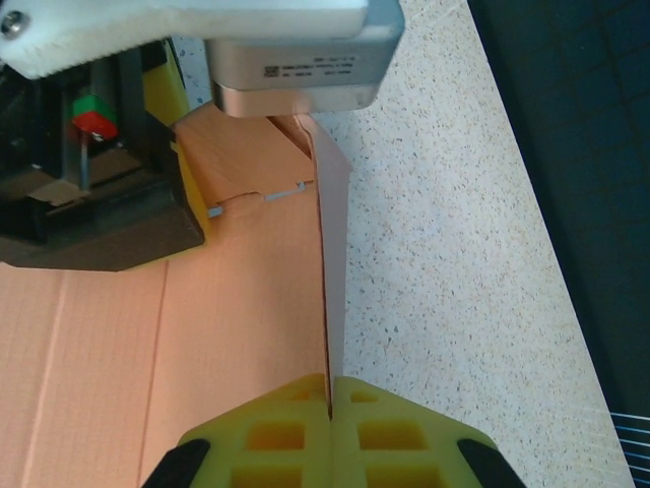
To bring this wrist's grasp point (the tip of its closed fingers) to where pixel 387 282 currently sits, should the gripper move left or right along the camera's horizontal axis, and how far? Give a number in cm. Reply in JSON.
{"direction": "right", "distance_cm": 4.0}

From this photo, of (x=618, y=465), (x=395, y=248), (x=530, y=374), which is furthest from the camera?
(x=618, y=465)

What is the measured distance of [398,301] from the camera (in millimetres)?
273

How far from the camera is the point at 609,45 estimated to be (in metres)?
0.348

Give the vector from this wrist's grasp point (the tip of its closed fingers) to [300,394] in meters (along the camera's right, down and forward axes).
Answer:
(-0.007, -0.005, -0.012)

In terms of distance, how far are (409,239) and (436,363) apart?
9.1 cm

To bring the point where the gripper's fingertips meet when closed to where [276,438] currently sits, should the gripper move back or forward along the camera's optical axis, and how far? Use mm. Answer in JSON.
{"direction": "back", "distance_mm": 20}

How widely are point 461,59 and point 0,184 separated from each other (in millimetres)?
388

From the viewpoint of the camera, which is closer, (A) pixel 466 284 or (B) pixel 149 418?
(B) pixel 149 418

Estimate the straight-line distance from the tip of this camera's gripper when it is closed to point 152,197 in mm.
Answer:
69

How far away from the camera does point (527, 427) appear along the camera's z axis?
0.345 metres

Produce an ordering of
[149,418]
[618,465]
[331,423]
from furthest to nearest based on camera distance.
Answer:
[618,465]
[149,418]
[331,423]

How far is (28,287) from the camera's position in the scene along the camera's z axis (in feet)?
0.508

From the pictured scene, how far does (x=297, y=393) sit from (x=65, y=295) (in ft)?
0.426

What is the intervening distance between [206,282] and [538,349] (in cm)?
33.3

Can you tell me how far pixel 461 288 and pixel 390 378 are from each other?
10.3 cm

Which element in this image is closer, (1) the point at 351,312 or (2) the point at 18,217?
(2) the point at 18,217

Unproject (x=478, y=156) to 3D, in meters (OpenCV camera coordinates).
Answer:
(0.139, -0.084, 0.362)

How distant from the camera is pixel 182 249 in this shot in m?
0.138

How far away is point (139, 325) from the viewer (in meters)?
0.176

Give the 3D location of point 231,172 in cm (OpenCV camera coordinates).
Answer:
(-3.8, -3.0, 15.9)

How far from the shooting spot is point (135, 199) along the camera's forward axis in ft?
0.350

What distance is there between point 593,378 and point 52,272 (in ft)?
1.677

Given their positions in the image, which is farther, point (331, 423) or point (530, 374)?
point (530, 374)

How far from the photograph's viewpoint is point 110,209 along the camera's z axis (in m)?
0.107

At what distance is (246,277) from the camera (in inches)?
6.64

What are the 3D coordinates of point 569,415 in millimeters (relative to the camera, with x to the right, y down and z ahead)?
(242, 167, 392)
